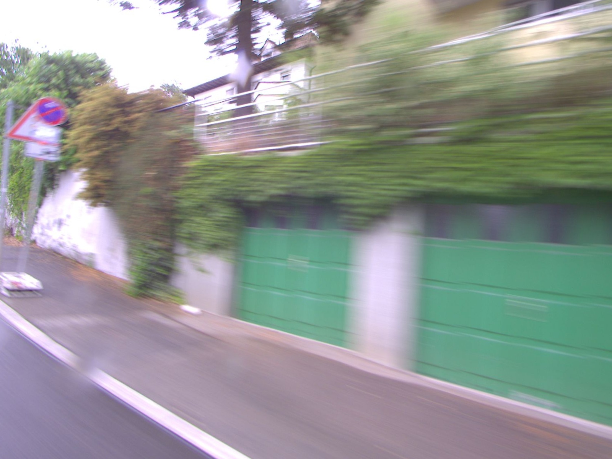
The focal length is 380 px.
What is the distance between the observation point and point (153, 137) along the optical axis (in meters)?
7.30

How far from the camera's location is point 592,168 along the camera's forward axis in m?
3.46

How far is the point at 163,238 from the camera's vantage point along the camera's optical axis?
692cm

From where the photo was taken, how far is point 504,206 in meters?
4.17

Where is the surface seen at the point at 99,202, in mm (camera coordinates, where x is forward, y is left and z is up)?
(7995, 4336, 540)

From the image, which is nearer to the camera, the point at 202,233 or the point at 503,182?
the point at 503,182

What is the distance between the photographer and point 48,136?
298 inches

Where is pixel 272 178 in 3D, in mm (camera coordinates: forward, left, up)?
(5614, 498, 731)

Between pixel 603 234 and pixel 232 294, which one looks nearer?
pixel 603 234

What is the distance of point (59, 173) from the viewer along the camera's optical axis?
34.7ft

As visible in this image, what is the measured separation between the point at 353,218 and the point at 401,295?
109 centimetres

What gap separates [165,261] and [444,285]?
16.0ft

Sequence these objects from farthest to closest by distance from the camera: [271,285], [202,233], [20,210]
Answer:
[20,210]
[202,233]
[271,285]

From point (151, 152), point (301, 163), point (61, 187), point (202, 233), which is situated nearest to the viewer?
point (301, 163)

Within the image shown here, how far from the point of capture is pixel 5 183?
50.6ft

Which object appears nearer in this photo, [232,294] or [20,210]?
[232,294]

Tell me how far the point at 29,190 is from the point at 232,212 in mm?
9615

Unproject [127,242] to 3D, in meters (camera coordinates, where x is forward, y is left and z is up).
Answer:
(7.53, 3.55, -0.25)

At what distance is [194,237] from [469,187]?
4665mm

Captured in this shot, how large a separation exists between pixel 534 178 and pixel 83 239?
962 cm

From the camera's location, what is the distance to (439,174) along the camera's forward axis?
439 cm

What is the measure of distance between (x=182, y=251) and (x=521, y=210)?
17.9 feet

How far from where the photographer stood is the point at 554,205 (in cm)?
392
